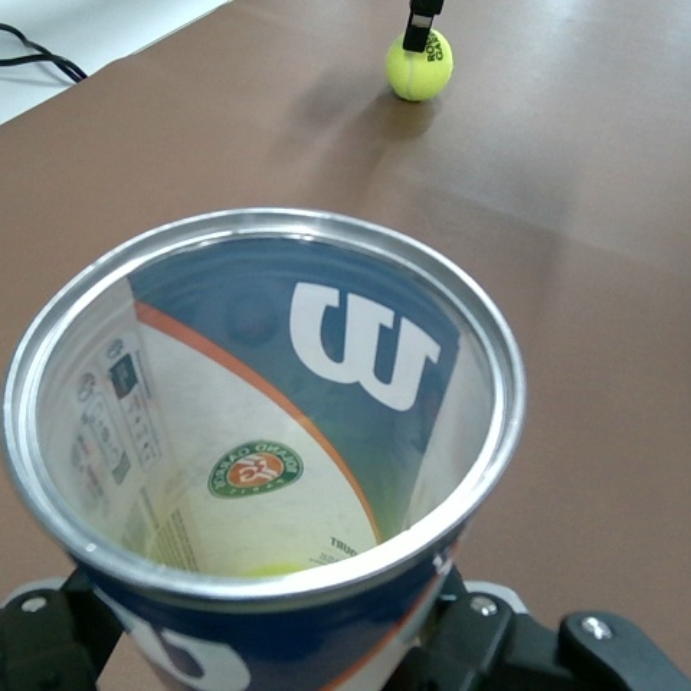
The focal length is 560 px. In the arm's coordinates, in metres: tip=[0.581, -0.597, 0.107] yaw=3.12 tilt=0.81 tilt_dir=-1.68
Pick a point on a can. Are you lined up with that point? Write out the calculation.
Can: pixel (262, 411)
Where the gripper would land, going straight down: (267, 651)
Gap right in the image ≈ -0.005 m
Gap up in the image ≈ 0.030 m
Image right, in the arm's axes = (cos(yaw), sin(yaw)) = (cos(3.12), sin(3.12)) = (-1.000, 0.022)
Image up, in the arm's axes = (-sin(yaw), cos(yaw)) = (-0.022, -1.000)
Move = gap right * image right + gap up * image up = -0.005 * (-1.000, 0.022) + 0.030 * (-0.022, -1.000) = (0.004, -0.030) m
Goal = tip + move = (0.581, -0.597) + (0.004, -0.030) = (0.585, -0.627) m
Distance to move = sqrt(0.004^2 + (-0.030)^2) = 0.030 m
Lined up (within 0.02 m)? 0.030 >= 0.02, so no
